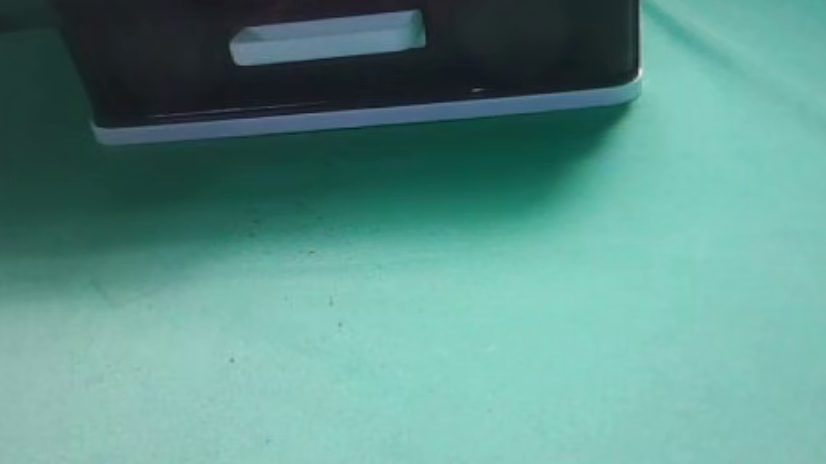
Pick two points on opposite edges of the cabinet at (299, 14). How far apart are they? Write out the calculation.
Physical size ≈ 31.9 cm
Edge pixels: (54, 14), (638, 14)
Size in pixels = 638 - 54 = 584 px
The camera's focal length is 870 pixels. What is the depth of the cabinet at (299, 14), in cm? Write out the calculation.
Depth = focal length × physical size / size in pixels = 870 × 31.9 / 584 = 47.5 cm
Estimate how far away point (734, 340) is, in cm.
33.4
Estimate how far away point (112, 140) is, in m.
0.520
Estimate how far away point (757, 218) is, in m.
0.395
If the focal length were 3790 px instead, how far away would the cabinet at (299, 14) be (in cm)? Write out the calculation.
Depth = focal length × physical size / size in pixels = 3790 × 31.9 / 584 = 207.0 cm
